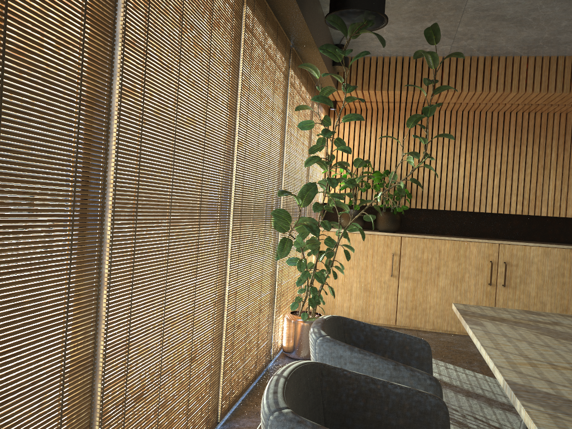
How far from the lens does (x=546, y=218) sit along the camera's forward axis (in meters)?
7.03

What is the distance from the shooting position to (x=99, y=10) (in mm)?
1744

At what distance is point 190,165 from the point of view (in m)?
2.60

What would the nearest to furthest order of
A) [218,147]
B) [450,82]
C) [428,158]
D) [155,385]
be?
[155,385], [218,147], [450,82], [428,158]

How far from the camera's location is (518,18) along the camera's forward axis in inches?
189

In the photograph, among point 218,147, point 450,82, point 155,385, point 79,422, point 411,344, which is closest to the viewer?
point 79,422

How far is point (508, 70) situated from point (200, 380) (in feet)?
16.7

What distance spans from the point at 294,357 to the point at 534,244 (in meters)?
3.53

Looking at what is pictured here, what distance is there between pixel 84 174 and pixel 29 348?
1.95ft

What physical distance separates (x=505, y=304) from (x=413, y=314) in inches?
45.6

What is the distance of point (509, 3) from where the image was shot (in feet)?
14.7

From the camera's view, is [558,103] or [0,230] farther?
[558,103]

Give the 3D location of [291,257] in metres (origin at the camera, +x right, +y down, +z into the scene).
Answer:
(0.06, 0.43, 4.89)

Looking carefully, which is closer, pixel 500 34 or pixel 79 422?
pixel 79 422

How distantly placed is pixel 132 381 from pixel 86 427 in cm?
32

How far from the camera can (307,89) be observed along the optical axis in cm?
570

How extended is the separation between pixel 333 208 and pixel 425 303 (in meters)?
2.01

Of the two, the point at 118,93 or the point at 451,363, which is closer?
the point at 118,93

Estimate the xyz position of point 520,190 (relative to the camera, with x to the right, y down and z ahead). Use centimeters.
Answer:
(327, -34, 692)

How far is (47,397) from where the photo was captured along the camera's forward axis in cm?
161

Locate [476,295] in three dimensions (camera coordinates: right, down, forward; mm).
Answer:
(2484, 1062, 6471)

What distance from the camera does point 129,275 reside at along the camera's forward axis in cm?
207

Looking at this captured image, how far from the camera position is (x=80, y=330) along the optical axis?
1.76m
